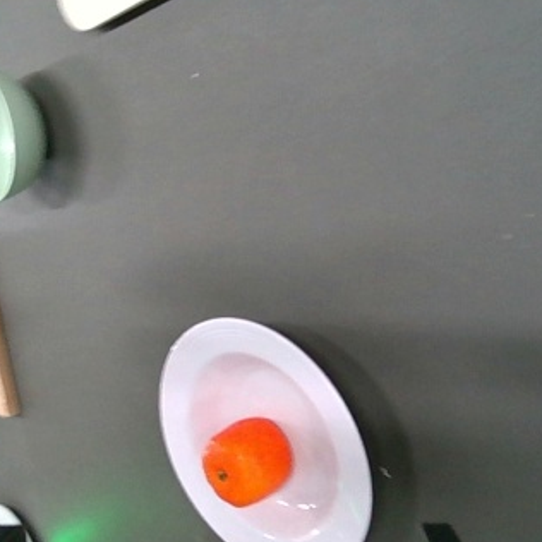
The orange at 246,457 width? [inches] 2.7 in.
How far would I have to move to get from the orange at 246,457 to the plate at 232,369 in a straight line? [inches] 2.9 in.
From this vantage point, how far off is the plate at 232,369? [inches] 21.4 in.
